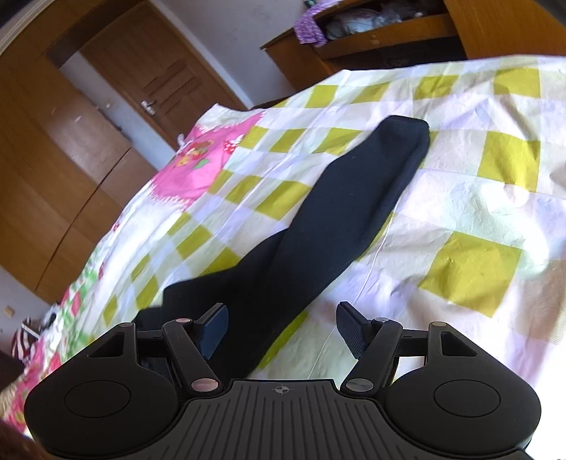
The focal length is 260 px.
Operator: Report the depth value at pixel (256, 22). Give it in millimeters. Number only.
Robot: 1398
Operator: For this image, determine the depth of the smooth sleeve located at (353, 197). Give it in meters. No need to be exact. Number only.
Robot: 0.22
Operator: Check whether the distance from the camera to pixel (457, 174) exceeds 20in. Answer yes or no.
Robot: no
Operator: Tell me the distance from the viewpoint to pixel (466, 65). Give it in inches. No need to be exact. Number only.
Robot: 8
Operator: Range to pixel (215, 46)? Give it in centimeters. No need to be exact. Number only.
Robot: 196
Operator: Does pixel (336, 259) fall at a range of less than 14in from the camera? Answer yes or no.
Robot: yes
